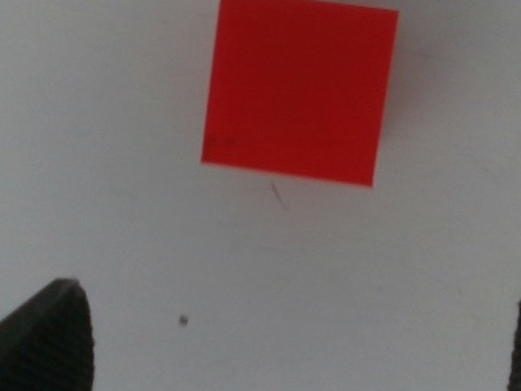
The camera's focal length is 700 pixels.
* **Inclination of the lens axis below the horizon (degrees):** 79°
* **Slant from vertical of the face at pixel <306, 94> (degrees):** 90°
